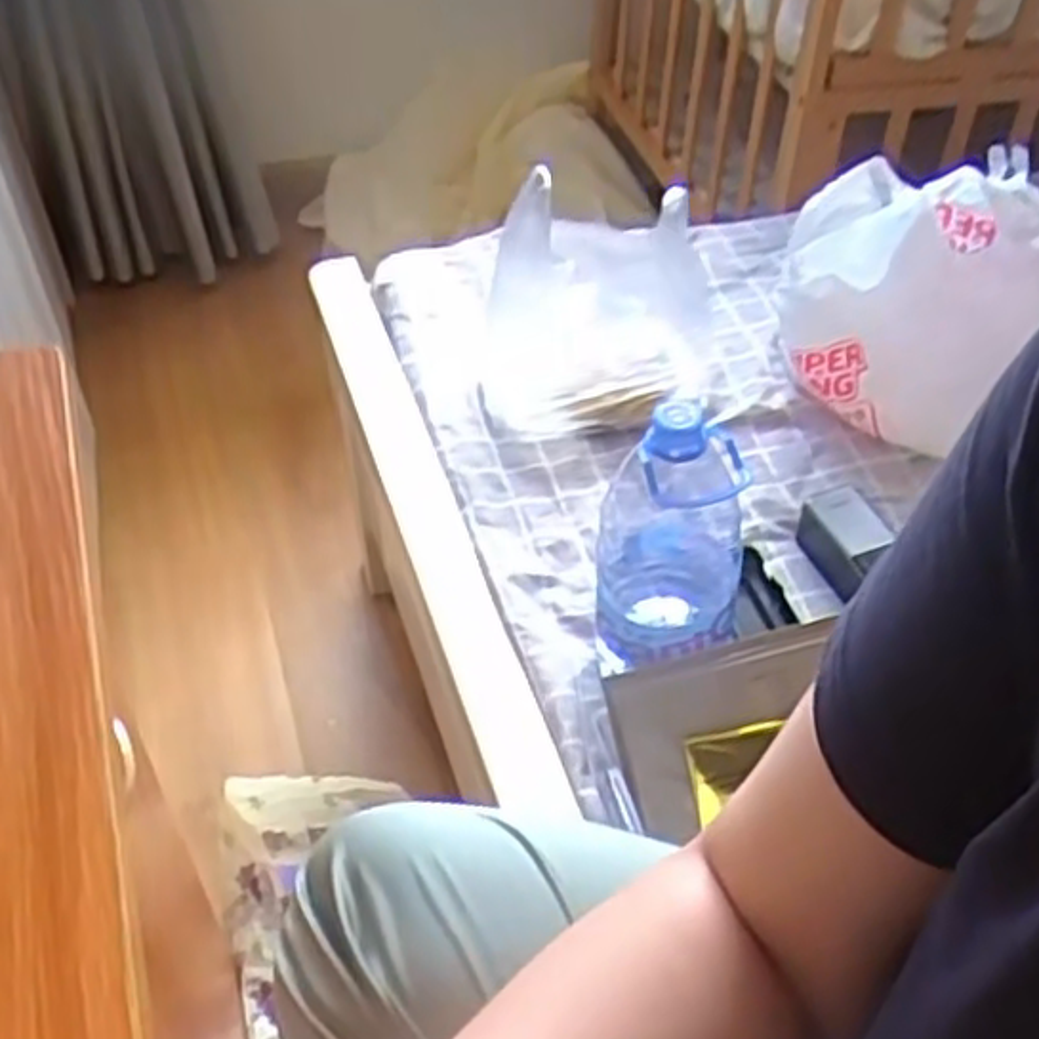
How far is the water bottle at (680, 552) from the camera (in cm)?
83.7
